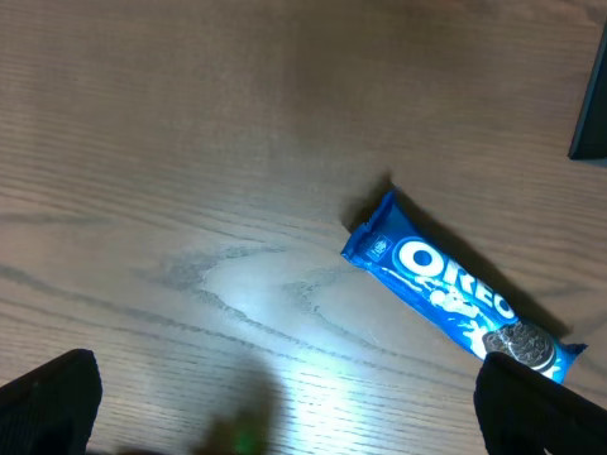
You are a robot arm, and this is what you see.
> How far off is pixel (299, 311) from whoever took this picture (m)? Round it.
Estimated at 0.32 m.
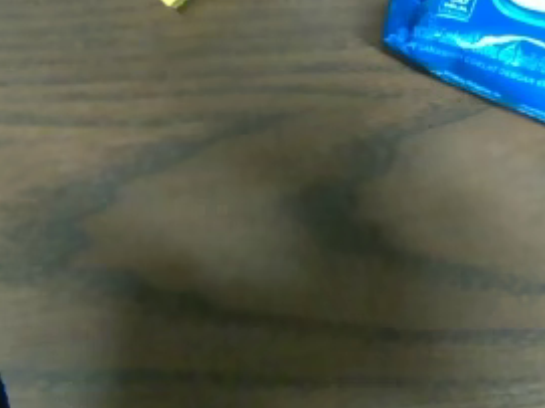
> How far off is pixel (505, 284) from whoever took this picture (m)? Round it.
Estimated at 0.20 m.
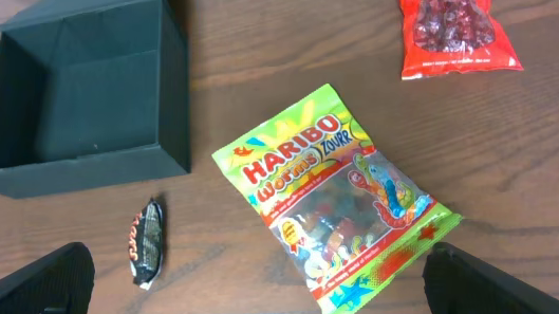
> How far off is pixel (551, 188) from whoever took this picture (m)? Round it.
Estimated at 0.33 m.
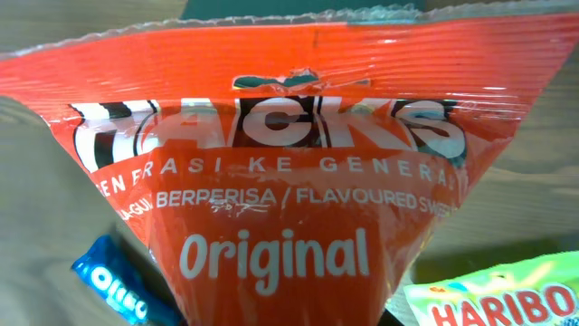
> How far off is pixel (29, 119) from whoever took this picture (m)? Round it.
Estimated at 0.42 m.
